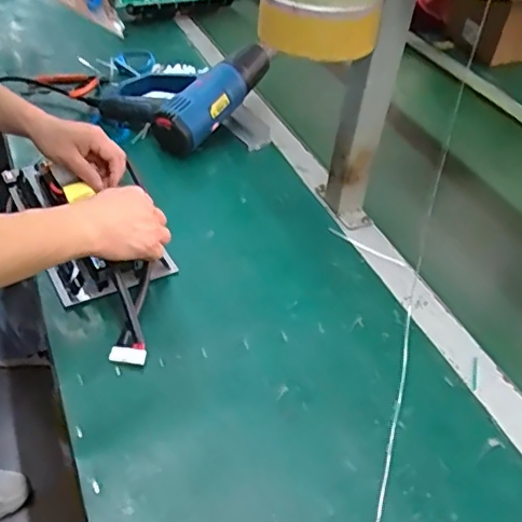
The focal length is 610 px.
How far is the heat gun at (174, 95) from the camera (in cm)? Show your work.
Edges: (99, 107), (271, 58)
Real span ≈ 28.6 cm
Span in the image = √((271 − 99)² + (107 − 58)²) = 179 px
Depth = focal length × real span / span in the image = 610 × 28.6 / 179 = 97.5 cm
